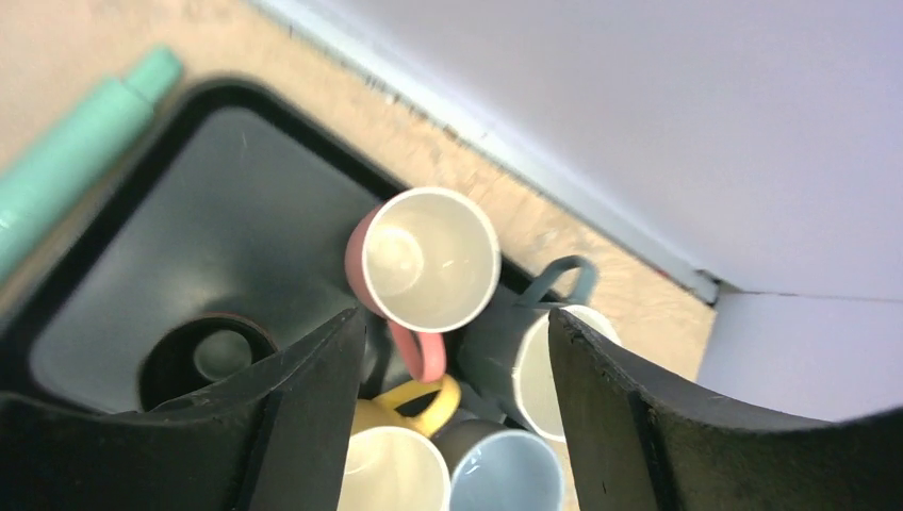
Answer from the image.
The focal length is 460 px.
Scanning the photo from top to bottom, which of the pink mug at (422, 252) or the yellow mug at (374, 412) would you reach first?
The pink mug.
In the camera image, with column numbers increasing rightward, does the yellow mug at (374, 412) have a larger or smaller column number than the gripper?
Smaller.
